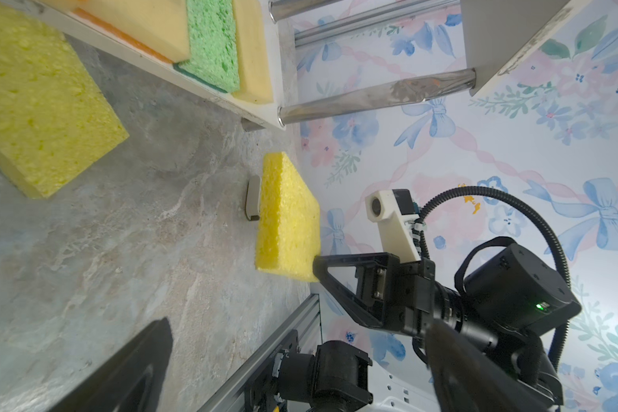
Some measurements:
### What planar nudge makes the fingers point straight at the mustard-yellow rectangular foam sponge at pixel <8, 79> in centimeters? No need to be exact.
Left: 16 cm, up: 7 cm

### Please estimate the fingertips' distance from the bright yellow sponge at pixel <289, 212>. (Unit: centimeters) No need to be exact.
10 cm

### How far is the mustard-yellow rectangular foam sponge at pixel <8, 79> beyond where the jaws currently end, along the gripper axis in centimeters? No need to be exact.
10 cm

